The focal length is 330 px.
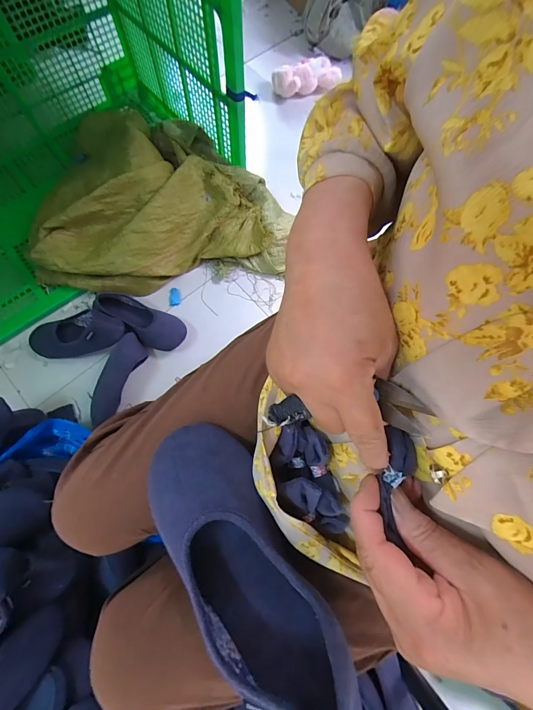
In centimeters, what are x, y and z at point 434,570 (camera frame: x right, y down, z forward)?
(9.5, 12.2, 18.4)

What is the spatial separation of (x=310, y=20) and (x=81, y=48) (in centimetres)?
79.2

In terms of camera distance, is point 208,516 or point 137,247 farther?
point 137,247

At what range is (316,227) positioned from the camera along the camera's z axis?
202 millimetres

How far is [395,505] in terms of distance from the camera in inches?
7.89

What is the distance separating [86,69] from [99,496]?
1252 mm

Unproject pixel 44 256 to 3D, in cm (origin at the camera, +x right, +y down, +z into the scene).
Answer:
(-54.7, -24.2, 80.2)

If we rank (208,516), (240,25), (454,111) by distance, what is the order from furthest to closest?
(240,25)
(208,516)
(454,111)

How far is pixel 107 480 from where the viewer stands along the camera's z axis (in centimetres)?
31.0

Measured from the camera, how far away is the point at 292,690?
0.252 m

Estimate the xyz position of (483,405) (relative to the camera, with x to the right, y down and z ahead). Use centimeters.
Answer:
(10.2, 2.4, 15.3)

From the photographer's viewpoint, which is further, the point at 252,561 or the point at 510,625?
the point at 252,561

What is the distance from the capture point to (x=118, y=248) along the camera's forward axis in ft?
2.653

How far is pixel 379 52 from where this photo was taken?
0.218 metres

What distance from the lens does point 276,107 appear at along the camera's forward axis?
1.155 meters

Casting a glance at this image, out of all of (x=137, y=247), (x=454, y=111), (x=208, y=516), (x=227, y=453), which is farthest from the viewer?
(x=137, y=247)

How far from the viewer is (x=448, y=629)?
15.5 cm

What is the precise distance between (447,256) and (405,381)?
0.239ft

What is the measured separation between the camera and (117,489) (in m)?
0.310

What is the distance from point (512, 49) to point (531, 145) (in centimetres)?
4.3

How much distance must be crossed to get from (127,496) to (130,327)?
22.57 inches

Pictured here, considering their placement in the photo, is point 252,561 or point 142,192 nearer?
point 252,561

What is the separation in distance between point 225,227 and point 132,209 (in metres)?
0.240
